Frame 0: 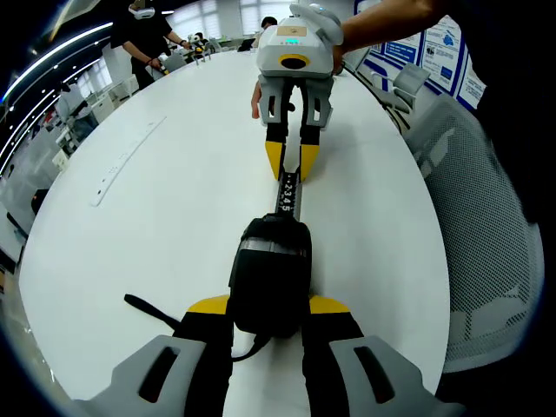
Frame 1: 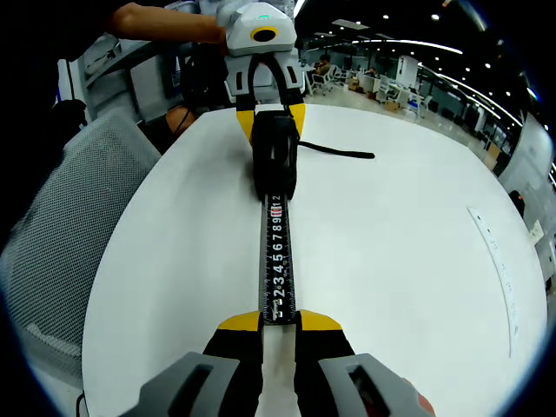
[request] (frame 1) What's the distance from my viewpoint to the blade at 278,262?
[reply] Roughly 14.3cm from the viewpoint.
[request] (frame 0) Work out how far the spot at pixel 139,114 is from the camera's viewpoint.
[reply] About 46.8cm from the camera.
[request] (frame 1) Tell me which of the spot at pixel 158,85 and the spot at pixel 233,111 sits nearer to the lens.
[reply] Pretty sure it's the spot at pixel 233,111.
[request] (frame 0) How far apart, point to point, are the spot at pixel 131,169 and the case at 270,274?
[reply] The distance is about 36.5cm.
